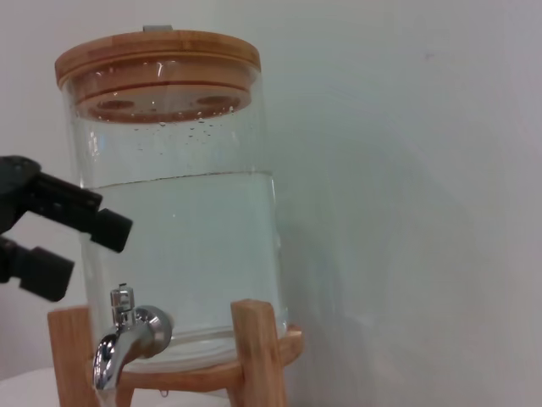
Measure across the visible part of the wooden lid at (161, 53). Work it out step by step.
Actual size ≈ 13.9 cm
Endpoints: (55, 63), (253, 46)
Size in pixels = √((253 − 55)² + (63 − 46)²) = 199 px
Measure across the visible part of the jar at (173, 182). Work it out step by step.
Actual size ≈ 22.2 cm
Endpoints: (153, 31), (199, 367)
Size in pixels = √((199 − 153)² + (367 − 31)²) = 339 px
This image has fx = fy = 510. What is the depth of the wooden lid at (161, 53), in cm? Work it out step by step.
Depth = focal length × actual size / size in pixels = 510 × 13.9 / 199 = 35.6 cm
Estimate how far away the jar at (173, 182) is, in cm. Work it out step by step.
Depth = focal length × actual size / size in pixels = 510 × 22.2 / 339 = 33.4 cm
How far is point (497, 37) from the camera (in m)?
0.384
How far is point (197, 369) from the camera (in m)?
0.340
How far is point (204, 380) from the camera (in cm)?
33.2
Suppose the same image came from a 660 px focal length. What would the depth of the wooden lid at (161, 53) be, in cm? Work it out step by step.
Depth = focal length × actual size / size in pixels = 660 × 13.9 / 199 = 46.1 cm
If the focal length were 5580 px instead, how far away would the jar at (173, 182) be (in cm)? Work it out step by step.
Depth = focal length × actual size / size in pixels = 5580 × 22.2 / 339 = 365.4 cm
